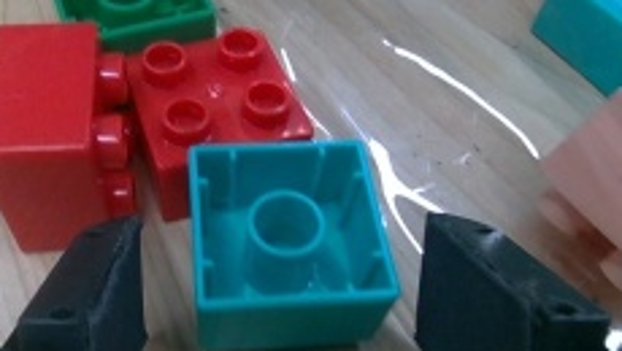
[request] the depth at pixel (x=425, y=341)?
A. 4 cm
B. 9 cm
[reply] B
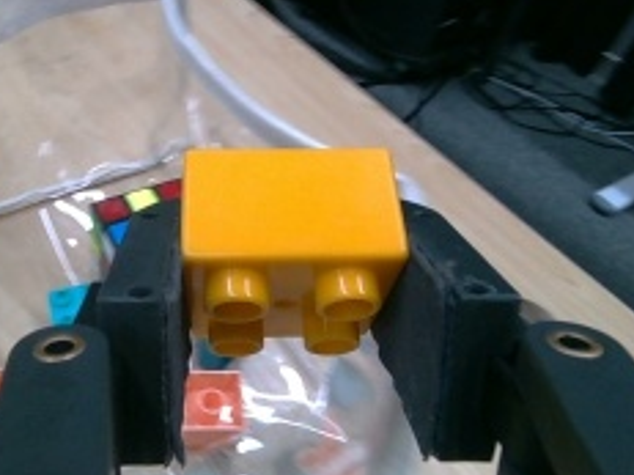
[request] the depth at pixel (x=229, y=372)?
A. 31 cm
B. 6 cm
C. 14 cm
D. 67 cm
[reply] A
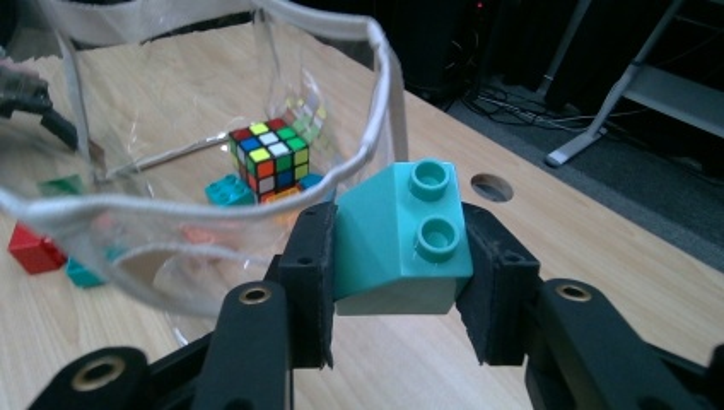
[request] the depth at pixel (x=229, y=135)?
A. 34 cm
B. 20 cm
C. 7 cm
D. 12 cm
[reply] A
